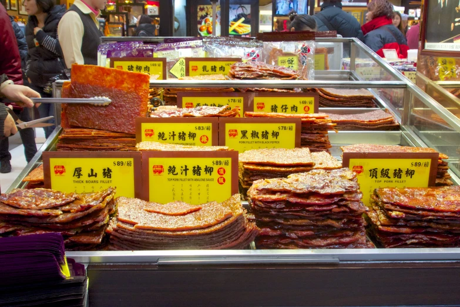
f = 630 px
- how long is the price label holder near (93,172)
Options: 8.1 cm | 17.1 cm | 11.7 cm | 24.8 cm
- 17.1 cm
- Please report the distance between the lens and the price label holder near (93,172).
Options: 111.2 cm | 201.4 cm
- 111.2 cm
